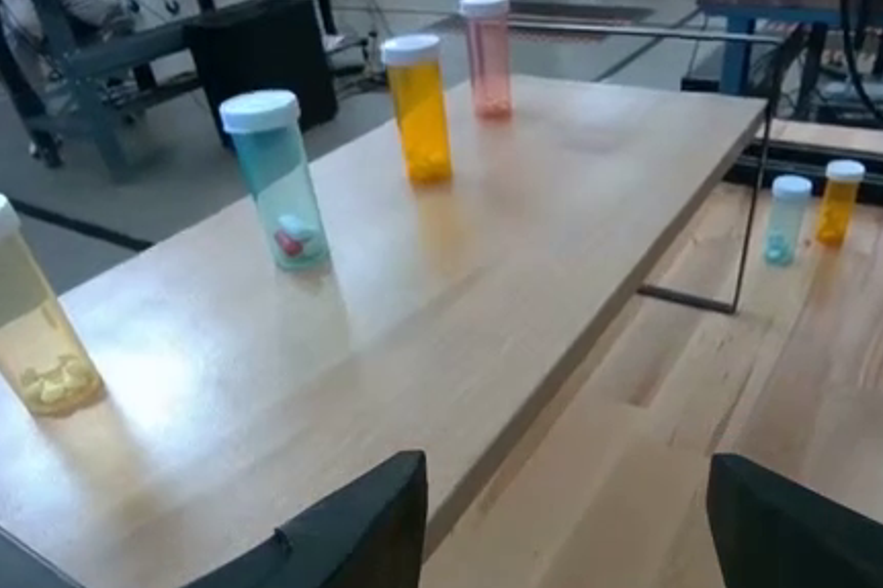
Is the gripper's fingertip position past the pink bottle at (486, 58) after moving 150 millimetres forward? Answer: no
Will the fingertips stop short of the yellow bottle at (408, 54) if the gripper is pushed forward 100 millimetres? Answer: yes
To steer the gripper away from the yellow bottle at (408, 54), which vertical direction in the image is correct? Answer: down
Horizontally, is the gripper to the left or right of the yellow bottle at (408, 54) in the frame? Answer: right
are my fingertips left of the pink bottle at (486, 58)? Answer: no
